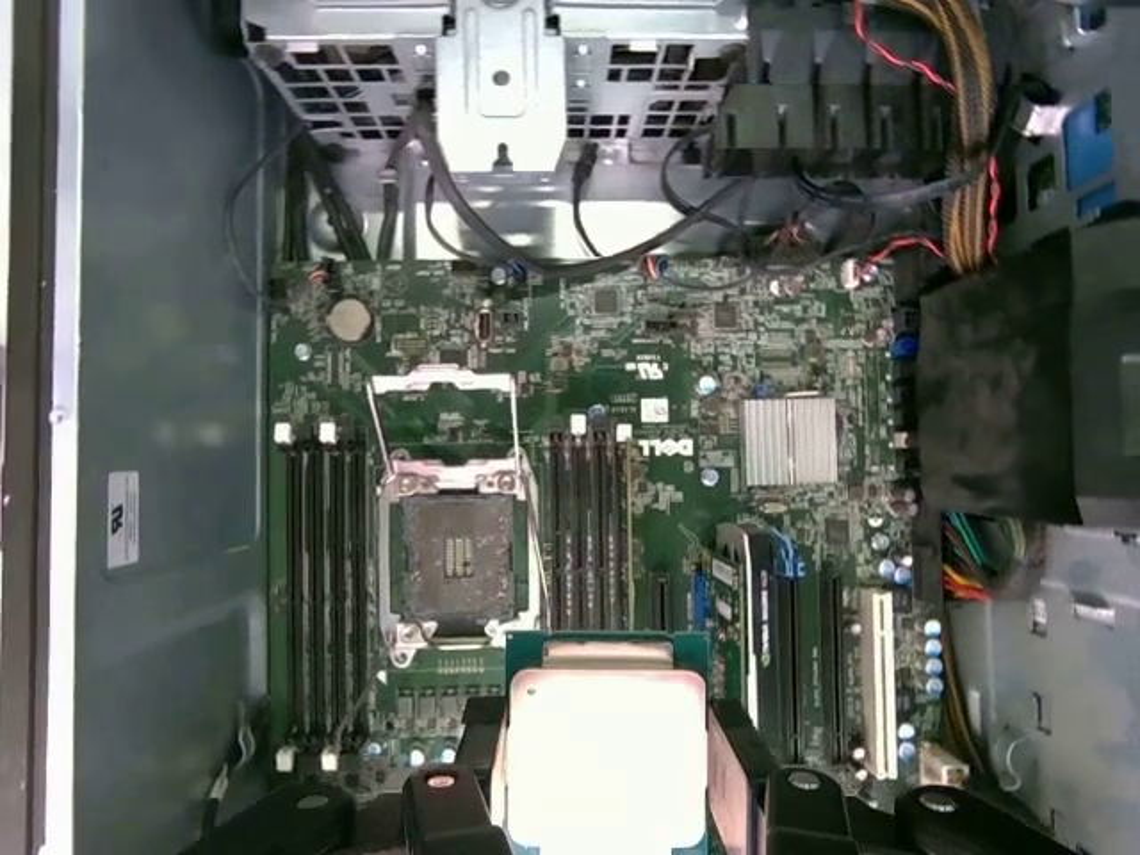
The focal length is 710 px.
The 3D distance between the silver heatsink near (789, 435) and the motherboard near (508, 449) comes to 134 millimetres.
In camera coordinates, the silver heatsink near (789, 435) has a depth of 334 millimetres.
The breadth of the silver heatsink near (789, 435) is about 46 millimetres.
